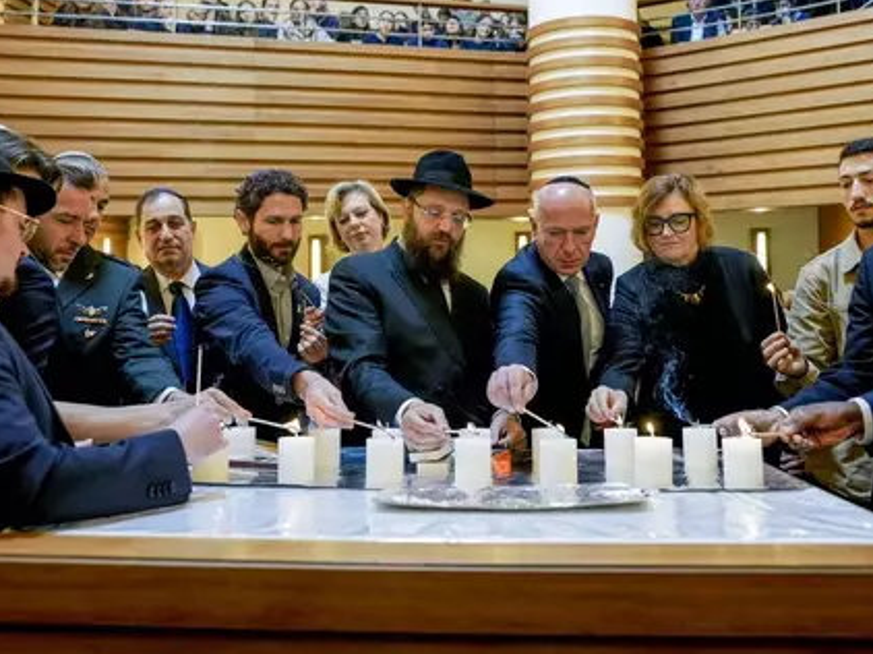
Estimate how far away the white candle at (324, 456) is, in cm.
209.0
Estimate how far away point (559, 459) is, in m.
1.932
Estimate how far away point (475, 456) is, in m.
1.860
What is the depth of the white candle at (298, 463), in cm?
198.0
